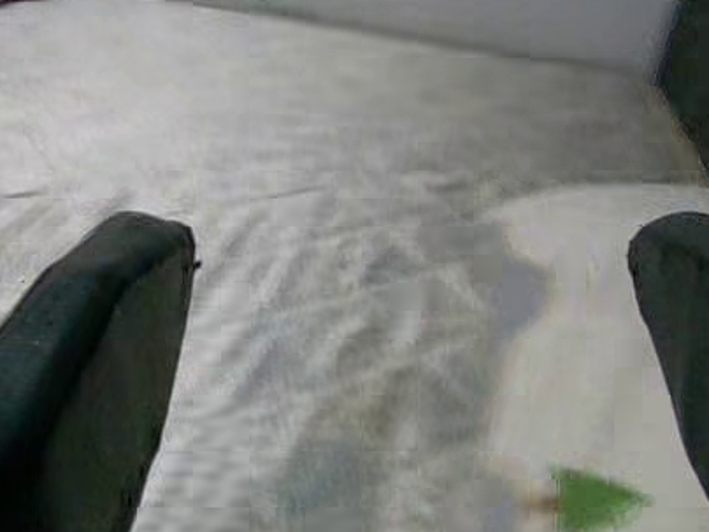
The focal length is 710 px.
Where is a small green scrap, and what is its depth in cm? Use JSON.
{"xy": [594, 497], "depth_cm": 35.8}
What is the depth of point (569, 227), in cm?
59.6
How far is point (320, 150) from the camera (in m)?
0.955
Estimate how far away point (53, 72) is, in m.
1.102
